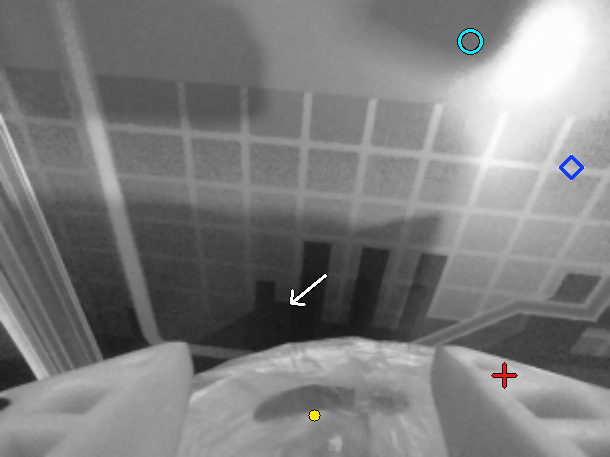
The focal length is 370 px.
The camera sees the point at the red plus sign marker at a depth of 0.072 metres.
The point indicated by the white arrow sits 0.312 metres from the camera.
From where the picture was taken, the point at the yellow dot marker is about 0.213 metres away.
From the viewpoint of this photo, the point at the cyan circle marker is 0.191 metres away.
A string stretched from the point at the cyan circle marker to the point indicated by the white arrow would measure 0.223 metres.
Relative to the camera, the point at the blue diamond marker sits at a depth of 0.224 metres.
